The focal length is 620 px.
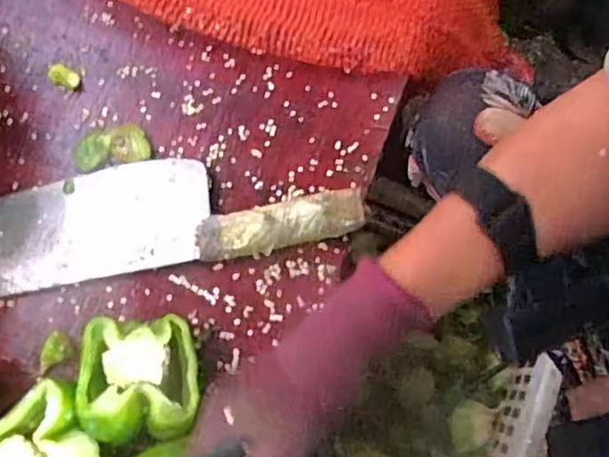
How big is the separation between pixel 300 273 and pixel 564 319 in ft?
0.64

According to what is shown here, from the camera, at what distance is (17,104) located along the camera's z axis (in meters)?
0.55

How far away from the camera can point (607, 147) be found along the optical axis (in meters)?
0.32

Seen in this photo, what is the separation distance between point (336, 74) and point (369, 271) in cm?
24.2

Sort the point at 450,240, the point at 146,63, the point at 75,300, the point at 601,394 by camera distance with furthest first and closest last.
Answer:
the point at 146,63, the point at 75,300, the point at 601,394, the point at 450,240

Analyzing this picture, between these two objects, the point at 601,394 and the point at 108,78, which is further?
the point at 108,78

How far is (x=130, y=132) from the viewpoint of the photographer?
0.53m

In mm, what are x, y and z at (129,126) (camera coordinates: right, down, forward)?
(-147, -87, 529)

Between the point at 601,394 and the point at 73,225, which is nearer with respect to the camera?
the point at 601,394

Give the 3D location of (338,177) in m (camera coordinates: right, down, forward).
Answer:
(0.028, -0.042, 0.500)

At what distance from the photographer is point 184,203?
502mm

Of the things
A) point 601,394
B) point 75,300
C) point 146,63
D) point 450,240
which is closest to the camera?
point 450,240

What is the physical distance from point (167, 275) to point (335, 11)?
0.26 meters

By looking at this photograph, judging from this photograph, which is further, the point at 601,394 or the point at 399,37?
the point at 399,37

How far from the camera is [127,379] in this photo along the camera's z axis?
0.44 m

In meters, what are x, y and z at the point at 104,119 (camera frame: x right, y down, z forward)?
(-0.170, -0.093, 0.535)

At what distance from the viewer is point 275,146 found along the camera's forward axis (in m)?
0.52

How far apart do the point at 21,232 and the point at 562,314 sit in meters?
0.42

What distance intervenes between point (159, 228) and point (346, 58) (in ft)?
0.68

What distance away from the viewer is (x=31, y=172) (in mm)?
533

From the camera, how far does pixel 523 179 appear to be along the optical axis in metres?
0.33

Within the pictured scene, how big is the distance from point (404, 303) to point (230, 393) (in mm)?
102

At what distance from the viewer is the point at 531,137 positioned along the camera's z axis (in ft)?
1.09
